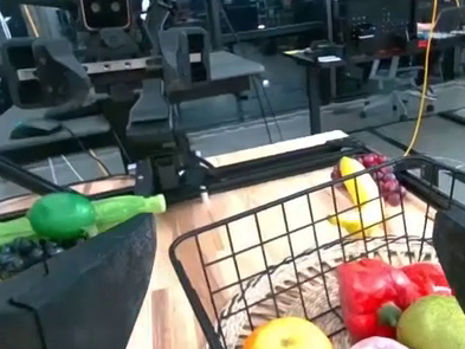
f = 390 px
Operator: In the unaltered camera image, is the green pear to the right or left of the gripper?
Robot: Right
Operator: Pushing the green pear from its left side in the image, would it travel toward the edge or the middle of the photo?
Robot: The edge
